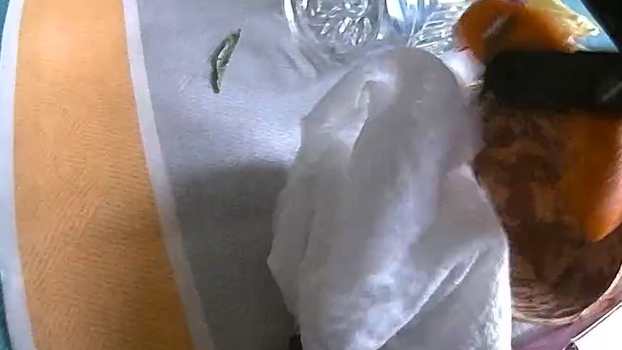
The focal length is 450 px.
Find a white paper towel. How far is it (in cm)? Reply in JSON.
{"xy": [389, 232], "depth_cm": 10.3}
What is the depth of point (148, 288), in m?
0.12
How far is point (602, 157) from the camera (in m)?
0.10
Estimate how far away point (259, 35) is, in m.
0.17
